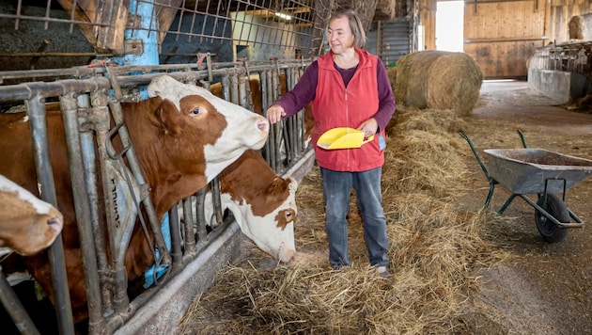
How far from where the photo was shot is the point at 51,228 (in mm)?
1241

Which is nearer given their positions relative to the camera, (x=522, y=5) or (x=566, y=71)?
(x=566, y=71)

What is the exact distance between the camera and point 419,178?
17.5ft

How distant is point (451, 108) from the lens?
10.8 meters

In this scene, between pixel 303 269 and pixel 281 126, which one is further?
pixel 281 126

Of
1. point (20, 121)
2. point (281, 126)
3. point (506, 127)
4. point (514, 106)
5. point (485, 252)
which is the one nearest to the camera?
point (20, 121)

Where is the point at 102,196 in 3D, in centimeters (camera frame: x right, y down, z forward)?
(-85, 13, 218)

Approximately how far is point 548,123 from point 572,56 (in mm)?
4800

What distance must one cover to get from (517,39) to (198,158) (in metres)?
25.9

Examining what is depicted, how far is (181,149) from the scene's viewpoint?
238 centimetres

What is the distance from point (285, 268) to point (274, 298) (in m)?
0.45

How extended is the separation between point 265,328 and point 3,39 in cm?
521

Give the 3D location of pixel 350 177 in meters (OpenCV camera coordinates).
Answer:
(0.34, 0.06, 3.15)

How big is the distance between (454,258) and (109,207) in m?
2.33

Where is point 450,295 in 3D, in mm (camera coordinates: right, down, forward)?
(904, 750, 2891)

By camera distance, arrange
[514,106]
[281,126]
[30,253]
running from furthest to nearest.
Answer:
[514,106] > [281,126] > [30,253]

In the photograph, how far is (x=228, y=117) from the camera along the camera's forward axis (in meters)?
2.34

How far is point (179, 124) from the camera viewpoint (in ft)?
7.60

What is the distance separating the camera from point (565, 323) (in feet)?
8.75

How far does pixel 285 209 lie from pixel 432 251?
1077 mm

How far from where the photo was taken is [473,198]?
4.97 m

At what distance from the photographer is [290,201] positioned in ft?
11.1

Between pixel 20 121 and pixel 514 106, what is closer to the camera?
pixel 20 121
